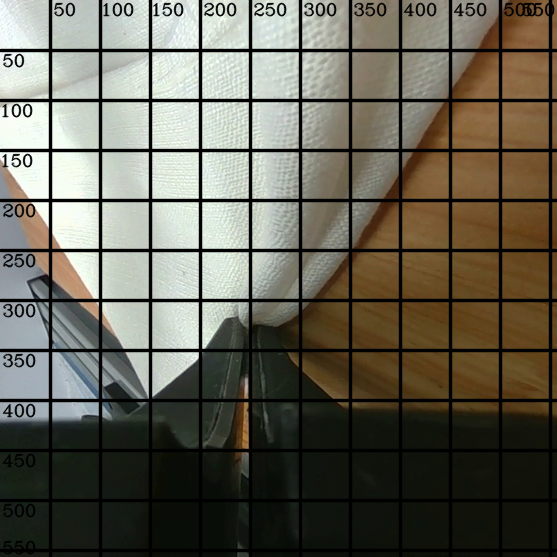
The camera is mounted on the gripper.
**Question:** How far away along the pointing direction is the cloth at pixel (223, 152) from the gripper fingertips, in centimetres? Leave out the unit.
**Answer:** 2

